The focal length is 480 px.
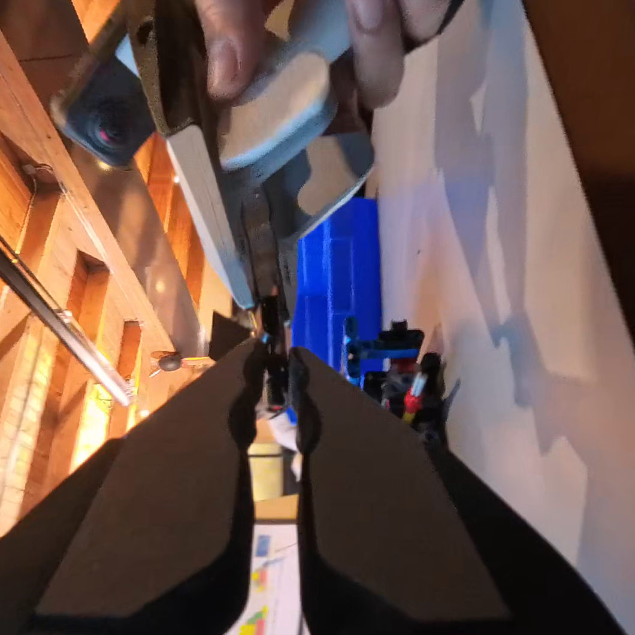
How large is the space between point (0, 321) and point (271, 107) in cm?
465.6

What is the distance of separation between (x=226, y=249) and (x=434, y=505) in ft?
0.381

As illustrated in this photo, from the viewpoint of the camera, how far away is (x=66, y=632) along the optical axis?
0.054 meters

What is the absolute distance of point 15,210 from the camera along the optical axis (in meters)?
4.478

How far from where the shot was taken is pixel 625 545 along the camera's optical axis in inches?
3.95

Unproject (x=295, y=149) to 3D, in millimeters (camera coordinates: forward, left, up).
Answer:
(177, 9, 55)

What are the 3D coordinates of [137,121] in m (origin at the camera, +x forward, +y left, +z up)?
(0.266, 0.096, 0.100)

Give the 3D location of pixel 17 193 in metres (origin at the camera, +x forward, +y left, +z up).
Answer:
(4.512, 2.820, 1.122)

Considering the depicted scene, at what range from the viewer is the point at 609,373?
0.365 ft

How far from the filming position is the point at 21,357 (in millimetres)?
3805

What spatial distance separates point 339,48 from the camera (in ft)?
0.681

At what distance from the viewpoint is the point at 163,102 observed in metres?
0.175

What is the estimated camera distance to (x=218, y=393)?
105 millimetres

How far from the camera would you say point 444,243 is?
0.256 meters
